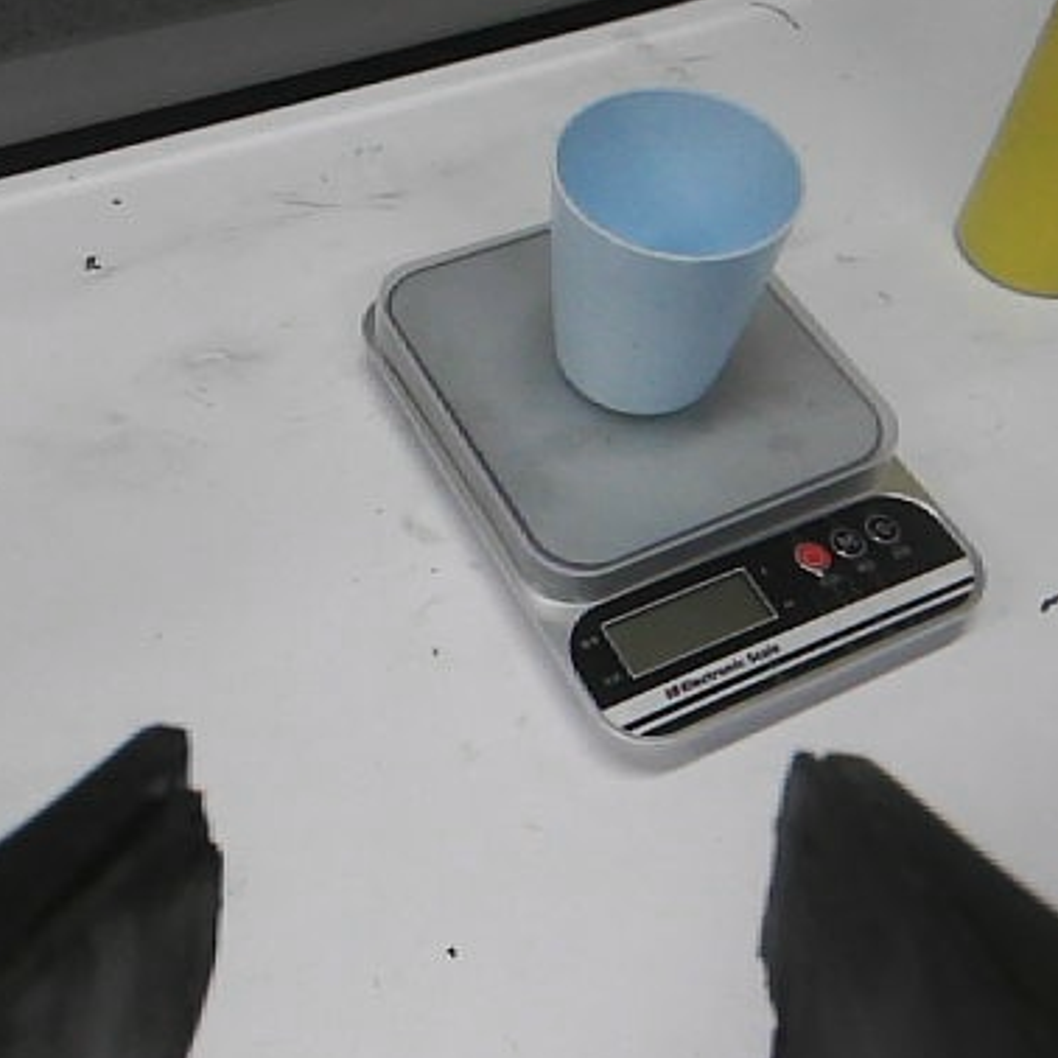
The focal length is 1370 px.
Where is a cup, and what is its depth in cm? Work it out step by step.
Pixel: (673, 177)
Endpoints: (677, 90), (677, 407)
Apparent size = 407 - 90 = 317 px
Real size ≈ 9.8 cm
Depth = focal length * real size / apparent size = 1370 * 9.8 / 317 = 42.4 cm
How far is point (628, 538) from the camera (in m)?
0.43
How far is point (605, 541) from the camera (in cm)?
42.7
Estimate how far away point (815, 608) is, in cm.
43.7
